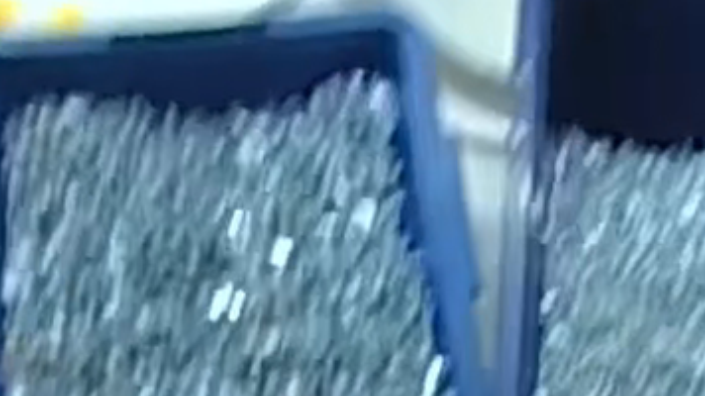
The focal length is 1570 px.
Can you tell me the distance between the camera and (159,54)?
411mm

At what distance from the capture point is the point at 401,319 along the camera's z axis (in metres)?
0.388

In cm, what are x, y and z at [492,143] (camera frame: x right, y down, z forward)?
(3.5, -1.4, 39.7)

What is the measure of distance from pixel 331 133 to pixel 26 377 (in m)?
0.104

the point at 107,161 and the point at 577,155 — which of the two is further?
the point at 577,155

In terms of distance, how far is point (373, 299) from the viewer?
392 millimetres

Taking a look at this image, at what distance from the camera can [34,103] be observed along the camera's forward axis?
0.408 metres

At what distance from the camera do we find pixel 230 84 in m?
0.424

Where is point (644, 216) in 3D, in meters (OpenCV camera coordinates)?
(0.077, 0.005, 0.411)

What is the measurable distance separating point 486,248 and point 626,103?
0.382 feet

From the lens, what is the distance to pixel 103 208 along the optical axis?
40.2 cm

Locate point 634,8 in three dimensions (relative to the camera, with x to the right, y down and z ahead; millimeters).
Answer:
(85, -57, 471)

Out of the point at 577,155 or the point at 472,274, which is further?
the point at 577,155

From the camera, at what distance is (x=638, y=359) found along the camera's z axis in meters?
0.380

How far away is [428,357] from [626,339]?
4.9 centimetres

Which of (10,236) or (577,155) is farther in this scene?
(577,155)

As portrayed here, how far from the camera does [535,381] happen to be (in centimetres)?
37.3

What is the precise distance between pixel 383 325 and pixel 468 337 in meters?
0.023

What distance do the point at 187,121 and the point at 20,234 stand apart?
0.056 m

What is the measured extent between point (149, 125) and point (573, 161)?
122 millimetres

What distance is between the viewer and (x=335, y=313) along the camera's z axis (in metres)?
0.391
